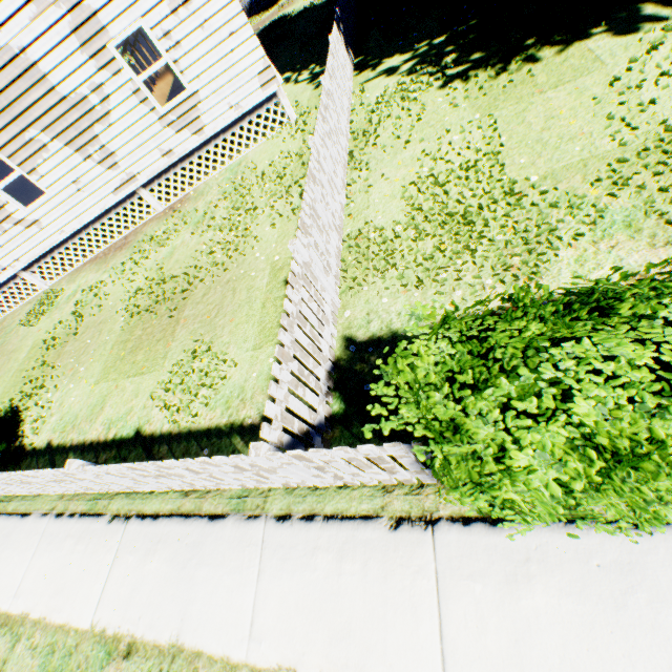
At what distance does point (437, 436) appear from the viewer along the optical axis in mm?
1654

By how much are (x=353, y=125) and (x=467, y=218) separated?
16.0 feet

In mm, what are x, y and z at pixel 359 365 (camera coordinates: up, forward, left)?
(-385, 4324, -304)

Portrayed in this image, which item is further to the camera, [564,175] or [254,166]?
[254,166]

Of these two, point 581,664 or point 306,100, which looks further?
point 306,100

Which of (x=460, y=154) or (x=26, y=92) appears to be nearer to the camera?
(x=460, y=154)

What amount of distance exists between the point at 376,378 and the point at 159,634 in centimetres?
354

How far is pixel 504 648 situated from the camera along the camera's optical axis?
239 cm

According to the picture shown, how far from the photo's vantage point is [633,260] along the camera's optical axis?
3543 mm

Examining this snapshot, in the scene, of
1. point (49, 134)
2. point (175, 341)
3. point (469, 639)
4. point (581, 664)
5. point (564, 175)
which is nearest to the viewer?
point (581, 664)

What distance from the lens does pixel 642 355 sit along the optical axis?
5.24 ft

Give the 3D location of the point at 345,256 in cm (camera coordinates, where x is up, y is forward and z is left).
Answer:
(132, 560, -17)

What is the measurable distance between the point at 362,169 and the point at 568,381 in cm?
638

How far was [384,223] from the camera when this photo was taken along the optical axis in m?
5.63

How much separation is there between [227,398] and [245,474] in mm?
1914

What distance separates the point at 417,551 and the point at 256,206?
742 cm

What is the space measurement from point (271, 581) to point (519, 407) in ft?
10.1

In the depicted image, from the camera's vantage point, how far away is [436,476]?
1.78 m

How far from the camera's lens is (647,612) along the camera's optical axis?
2205 mm

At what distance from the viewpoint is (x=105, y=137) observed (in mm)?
8953

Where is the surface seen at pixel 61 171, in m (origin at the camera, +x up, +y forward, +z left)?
(4.52, 9.24, 7.55)

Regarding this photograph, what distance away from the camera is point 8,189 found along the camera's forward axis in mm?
11938

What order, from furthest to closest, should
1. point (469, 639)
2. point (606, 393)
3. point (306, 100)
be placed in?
point (306, 100) → point (469, 639) → point (606, 393)
